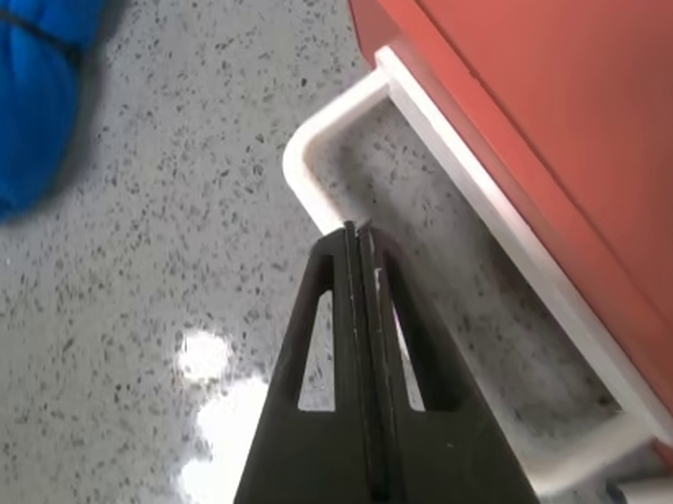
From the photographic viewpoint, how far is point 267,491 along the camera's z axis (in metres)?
0.07

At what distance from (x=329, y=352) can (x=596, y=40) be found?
0.480ft

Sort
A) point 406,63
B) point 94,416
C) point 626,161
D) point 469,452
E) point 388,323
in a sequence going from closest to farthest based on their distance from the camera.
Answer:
point 469,452 → point 388,323 → point 626,161 → point 406,63 → point 94,416

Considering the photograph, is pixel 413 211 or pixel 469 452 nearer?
pixel 469 452

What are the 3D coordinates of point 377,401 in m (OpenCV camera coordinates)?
(0.006, 0.023, 0.080)

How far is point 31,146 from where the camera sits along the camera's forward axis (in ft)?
0.72

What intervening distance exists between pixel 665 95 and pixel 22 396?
28.0 cm

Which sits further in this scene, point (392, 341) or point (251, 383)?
point (251, 383)

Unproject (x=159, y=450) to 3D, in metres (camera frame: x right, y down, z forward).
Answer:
(-0.079, 0.089, 0.232)

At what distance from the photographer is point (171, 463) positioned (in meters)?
0.23

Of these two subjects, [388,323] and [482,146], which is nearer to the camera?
[388,323]

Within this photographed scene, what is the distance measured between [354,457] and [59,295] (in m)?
0.22

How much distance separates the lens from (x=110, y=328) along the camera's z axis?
9.47 inches

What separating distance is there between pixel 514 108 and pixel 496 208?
3.1 centimetres

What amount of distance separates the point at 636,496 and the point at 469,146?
0.14 m

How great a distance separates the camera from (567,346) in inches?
8.37

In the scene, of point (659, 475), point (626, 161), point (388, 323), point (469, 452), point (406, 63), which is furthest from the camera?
point (659, 475)

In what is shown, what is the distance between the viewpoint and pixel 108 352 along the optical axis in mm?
240

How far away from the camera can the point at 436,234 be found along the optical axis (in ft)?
0.73

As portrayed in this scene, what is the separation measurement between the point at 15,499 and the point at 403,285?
0.787 feet

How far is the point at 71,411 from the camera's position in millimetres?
240

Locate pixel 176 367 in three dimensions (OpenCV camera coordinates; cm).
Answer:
(-7.2, 5.2, 23.5)

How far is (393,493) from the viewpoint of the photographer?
0.07 metres
